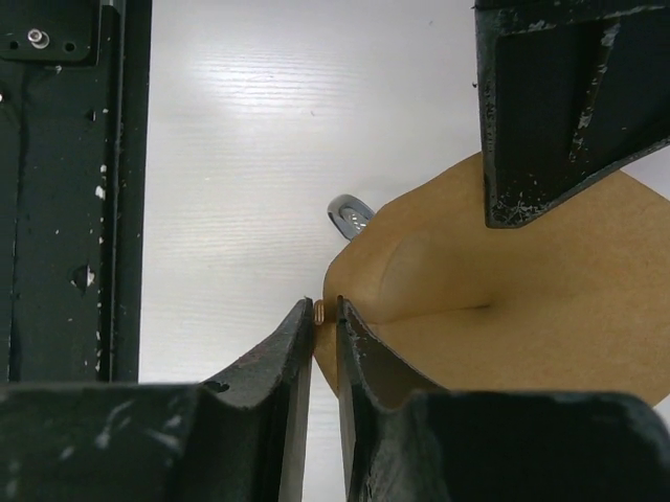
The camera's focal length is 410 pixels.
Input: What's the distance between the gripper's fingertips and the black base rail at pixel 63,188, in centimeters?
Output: 26.3 centimetres
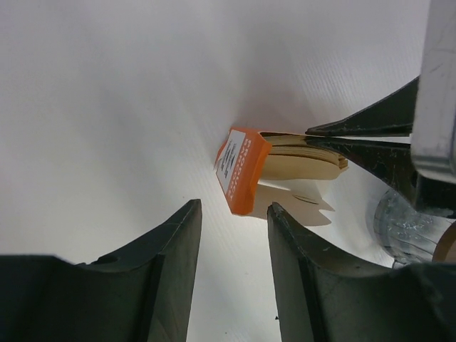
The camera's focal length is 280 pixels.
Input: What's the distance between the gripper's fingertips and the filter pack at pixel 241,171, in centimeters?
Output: 3.5 centimetres
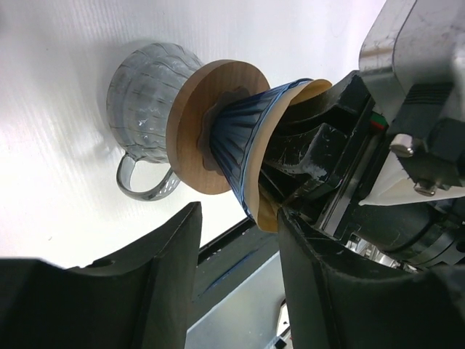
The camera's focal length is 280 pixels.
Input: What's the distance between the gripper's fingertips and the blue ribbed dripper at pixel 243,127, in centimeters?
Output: 4.6 centimetres
